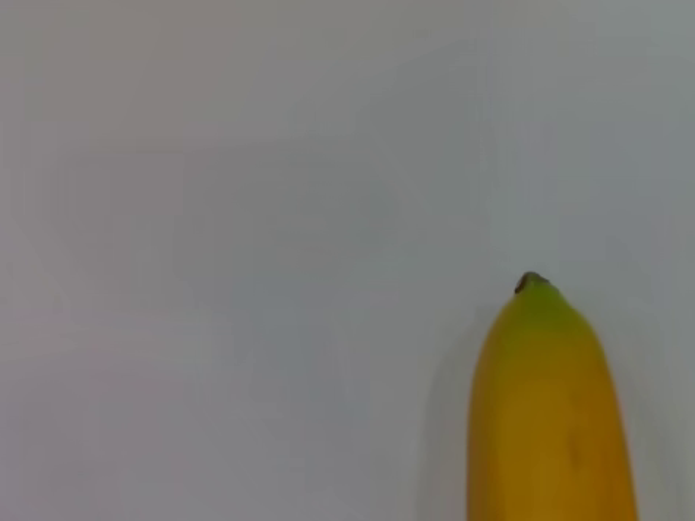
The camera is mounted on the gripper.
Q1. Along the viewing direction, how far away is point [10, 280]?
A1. 26.1 cm.

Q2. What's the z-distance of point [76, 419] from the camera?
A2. 23.5 cm.

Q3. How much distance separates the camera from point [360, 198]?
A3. 27.2 cm.

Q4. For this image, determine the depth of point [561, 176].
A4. 27.4 cm.

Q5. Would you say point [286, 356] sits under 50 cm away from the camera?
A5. Yes.

